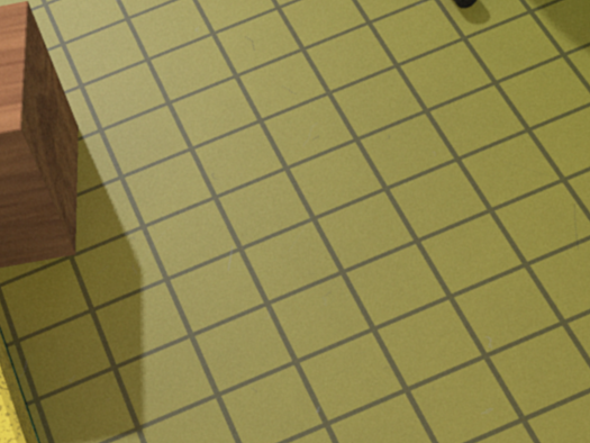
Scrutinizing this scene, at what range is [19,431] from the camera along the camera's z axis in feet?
1.487

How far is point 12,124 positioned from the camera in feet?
1.655

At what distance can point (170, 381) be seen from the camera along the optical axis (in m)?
0.505

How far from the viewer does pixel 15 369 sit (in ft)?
1.696

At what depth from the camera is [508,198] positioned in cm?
52.7

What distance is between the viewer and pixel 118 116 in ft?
1.915

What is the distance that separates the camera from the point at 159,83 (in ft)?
1.937
